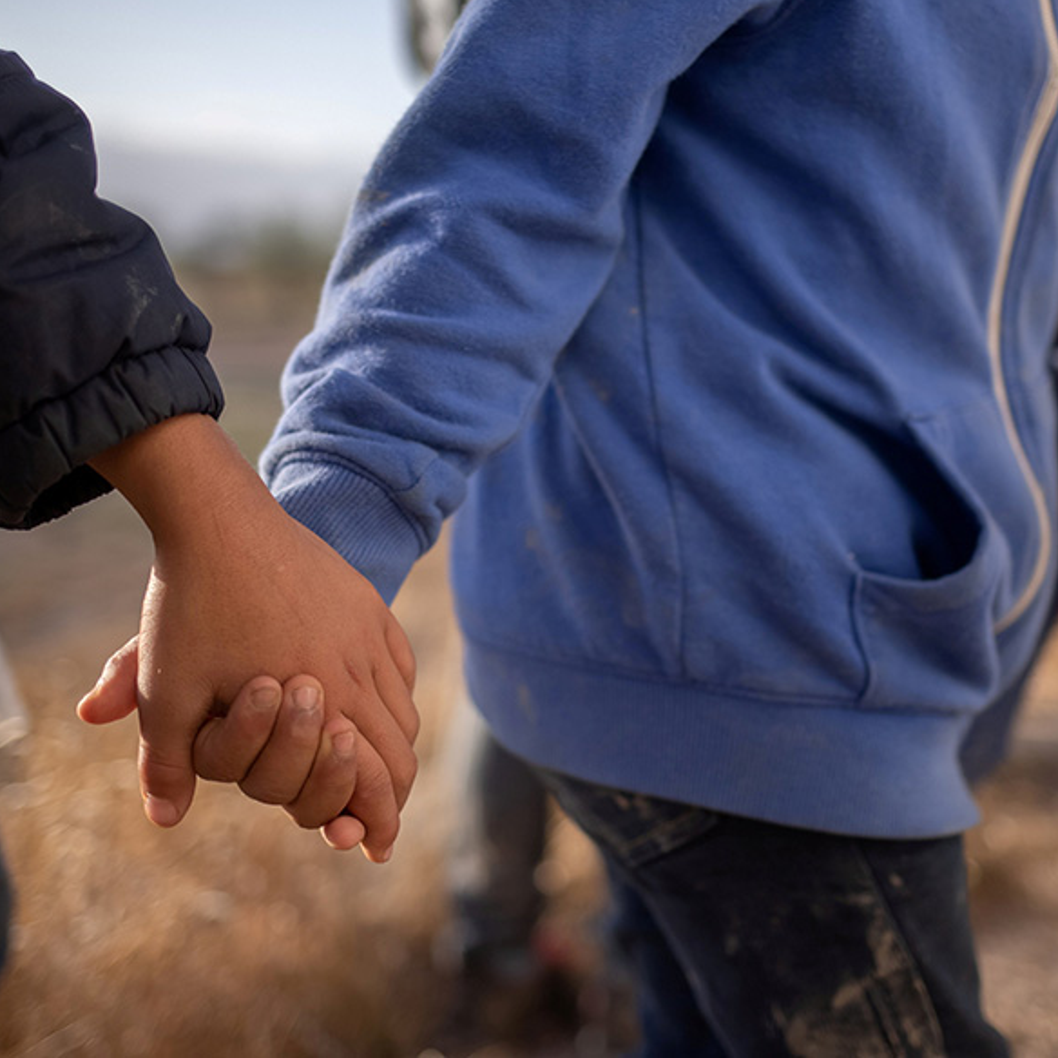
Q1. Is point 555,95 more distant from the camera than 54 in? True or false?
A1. False.

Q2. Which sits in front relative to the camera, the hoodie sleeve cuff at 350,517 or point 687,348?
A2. The hoodie sleeve cuff at 350,517.

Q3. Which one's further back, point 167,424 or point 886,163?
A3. Point 886,163.

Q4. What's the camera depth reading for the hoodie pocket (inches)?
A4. Roughly 26.1 in.

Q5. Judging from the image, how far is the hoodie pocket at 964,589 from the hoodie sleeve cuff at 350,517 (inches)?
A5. Roughly 9.0 in.

